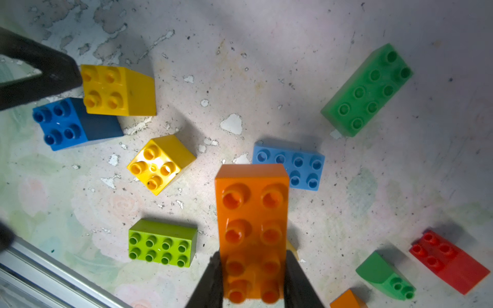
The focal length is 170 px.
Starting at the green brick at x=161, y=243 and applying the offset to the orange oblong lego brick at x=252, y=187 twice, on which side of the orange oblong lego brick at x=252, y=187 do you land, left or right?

Right.

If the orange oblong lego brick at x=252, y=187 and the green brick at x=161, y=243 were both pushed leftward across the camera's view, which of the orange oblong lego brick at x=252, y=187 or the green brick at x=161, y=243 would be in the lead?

The green brick.

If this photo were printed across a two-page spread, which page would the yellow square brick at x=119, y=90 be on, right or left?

Left.

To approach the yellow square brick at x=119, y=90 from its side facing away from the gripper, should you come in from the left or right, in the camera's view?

Left.

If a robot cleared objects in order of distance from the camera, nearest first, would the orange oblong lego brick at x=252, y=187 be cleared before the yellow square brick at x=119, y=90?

Yes.

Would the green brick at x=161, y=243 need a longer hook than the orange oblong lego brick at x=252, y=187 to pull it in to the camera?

Yes.

